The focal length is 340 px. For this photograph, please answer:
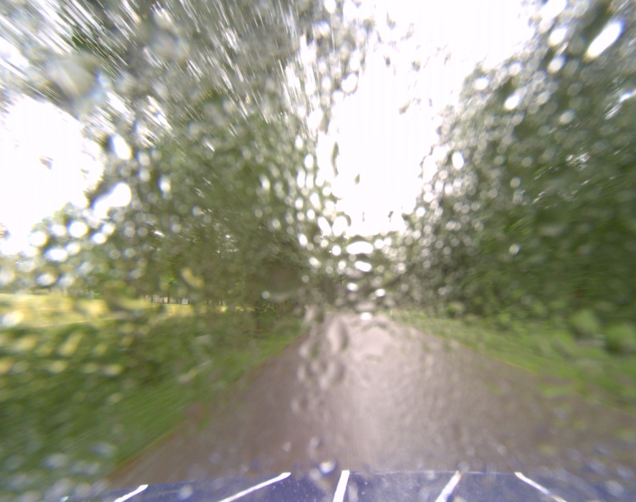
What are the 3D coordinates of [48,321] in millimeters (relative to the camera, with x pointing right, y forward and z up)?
(-11181, 14926, -3059)

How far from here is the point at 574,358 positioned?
6.80m

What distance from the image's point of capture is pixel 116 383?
20.6 ft

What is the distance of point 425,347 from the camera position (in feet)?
36.4

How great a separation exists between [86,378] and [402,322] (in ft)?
65.8

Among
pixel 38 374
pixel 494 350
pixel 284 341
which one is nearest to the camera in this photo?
pixel 38 374

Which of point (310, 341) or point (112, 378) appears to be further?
point (310, 341)

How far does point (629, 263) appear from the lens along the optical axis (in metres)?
10.8

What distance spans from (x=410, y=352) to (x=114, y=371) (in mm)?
7747

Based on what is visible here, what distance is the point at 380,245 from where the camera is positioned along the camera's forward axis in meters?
54.6

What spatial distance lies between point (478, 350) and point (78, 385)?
9.98 metres

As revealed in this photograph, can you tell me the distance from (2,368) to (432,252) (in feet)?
87.6

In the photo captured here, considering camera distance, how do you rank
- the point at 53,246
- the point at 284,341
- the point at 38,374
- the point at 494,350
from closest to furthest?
the point at 38,374, the point at 494,350, the point at 284,341, the point at 53,246

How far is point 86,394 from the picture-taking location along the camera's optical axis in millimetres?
5606

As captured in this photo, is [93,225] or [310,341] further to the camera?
[310,341]

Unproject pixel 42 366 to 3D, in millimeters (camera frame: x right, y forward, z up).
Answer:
(-4929, 6316, -2123)

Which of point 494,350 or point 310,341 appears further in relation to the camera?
point 310,341

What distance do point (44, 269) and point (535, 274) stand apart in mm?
74611

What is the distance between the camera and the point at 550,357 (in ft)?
22.6

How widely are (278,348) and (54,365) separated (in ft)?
23.6

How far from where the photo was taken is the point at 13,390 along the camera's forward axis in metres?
5.48

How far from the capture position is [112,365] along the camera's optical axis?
679cm

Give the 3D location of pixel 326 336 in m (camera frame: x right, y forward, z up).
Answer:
(0.49, 15.53, -4.06)
